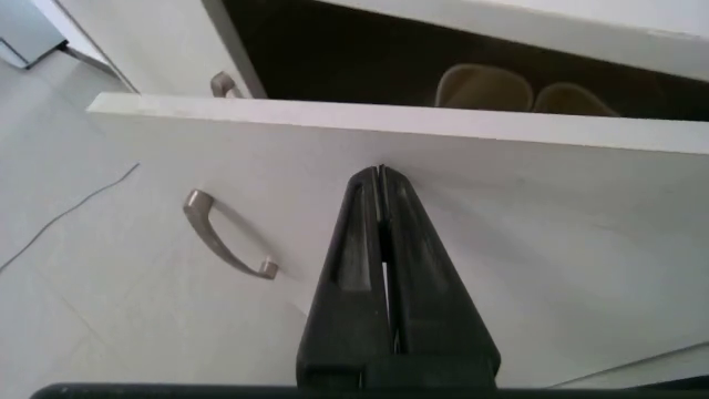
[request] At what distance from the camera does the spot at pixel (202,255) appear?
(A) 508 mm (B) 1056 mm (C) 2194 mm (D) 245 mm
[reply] (B)
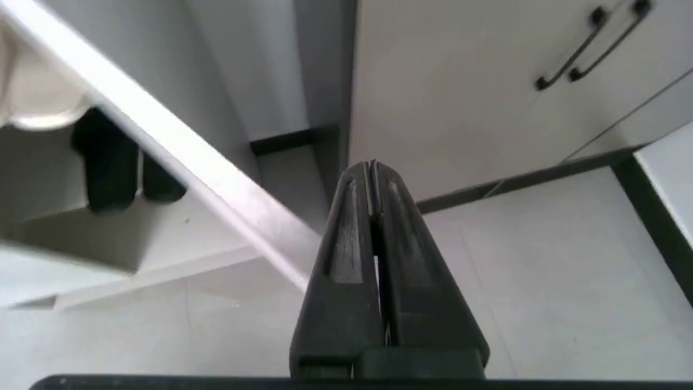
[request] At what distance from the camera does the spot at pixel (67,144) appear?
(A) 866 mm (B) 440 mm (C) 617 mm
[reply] (C)
